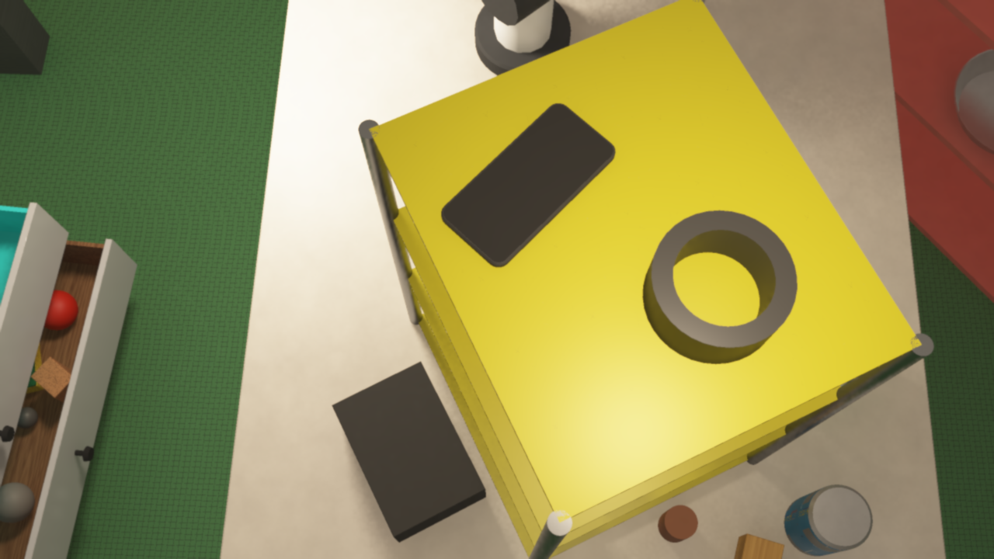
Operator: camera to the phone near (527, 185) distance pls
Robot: 80.7 centimeters.
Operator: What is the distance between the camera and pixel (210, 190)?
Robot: 218.8 centimeters.
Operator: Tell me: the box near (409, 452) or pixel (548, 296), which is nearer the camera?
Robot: Pixel (548, 296).
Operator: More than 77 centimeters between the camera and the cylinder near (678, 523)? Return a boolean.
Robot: True
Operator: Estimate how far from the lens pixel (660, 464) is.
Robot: 74.0 centimeters.
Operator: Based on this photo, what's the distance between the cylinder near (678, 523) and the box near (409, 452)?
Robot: 33.4 centimeters.
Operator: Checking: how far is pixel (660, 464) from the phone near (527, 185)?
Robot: 24.4 centimeters.
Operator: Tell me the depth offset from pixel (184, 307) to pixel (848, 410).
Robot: -80.1 centimeters.
